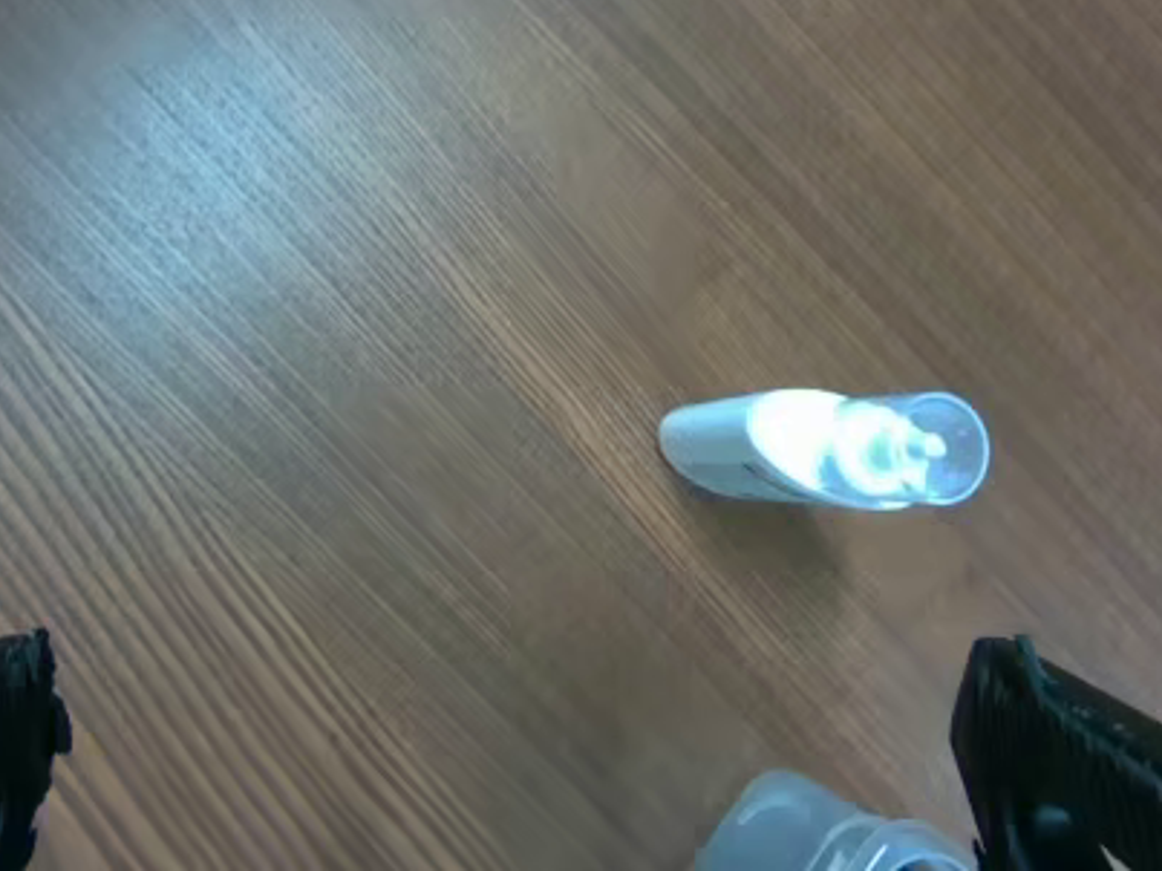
[request] How wide is the white bottle seen at (x=794, y=442) from the gripper's point of view? Answer in a sentence.
[reply] A gripper closing on the white bottle seen at (x=794, y=442) needs an opening of about 1.3 inches.
